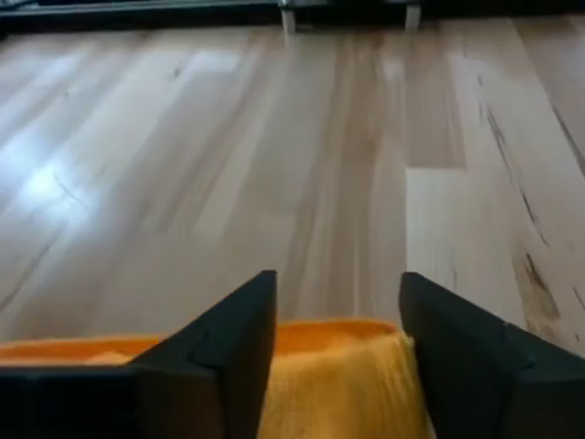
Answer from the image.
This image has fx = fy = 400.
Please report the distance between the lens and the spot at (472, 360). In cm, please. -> Approximately 6.6cm.
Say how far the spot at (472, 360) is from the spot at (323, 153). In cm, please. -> About 17.3cm.
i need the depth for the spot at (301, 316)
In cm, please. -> Somewhere near 15.7cm.
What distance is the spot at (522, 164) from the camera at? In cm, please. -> Maybe 19.9cm.
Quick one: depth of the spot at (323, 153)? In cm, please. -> The spot at (323, 153) sits about 22.7cm away.
